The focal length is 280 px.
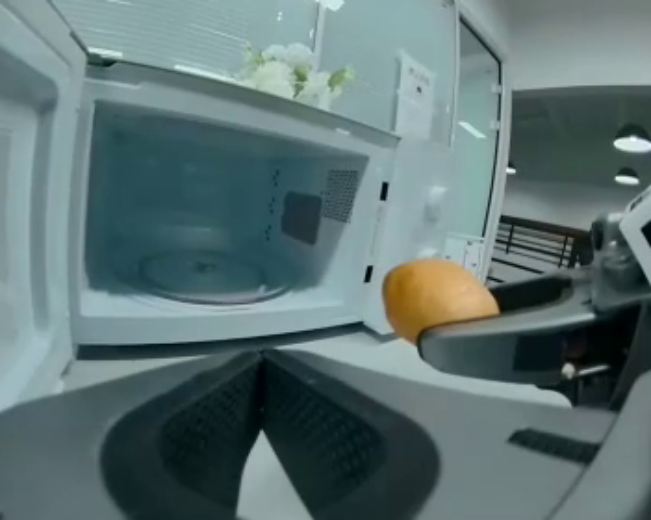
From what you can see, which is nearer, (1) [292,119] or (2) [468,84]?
(1) [292,119]

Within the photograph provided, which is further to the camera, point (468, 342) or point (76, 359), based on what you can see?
point (76, 359)

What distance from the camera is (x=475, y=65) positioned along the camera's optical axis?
6.176 ft

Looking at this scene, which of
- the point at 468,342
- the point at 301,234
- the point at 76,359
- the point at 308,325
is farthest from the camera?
the point at 301,234

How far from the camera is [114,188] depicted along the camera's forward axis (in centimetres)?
34.8

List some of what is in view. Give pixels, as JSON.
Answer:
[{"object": "glass turntable", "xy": [201, 279]}]

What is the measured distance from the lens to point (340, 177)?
1.146ft

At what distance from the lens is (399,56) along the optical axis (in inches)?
48.16

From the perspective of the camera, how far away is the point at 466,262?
527 millimetres

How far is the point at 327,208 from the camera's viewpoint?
372 millimetres

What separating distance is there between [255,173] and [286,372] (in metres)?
0.461

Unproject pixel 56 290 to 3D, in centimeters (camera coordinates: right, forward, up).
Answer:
(-17.6, 13.5, -2.8)

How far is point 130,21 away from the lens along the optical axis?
1.680 ft

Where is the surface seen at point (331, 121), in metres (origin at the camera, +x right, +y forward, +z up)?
(0.010, 0.261, 0.137)

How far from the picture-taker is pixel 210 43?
0.687 meters

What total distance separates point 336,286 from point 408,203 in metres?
0.133

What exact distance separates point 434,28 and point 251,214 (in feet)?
5.743

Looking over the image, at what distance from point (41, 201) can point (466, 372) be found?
253 mm
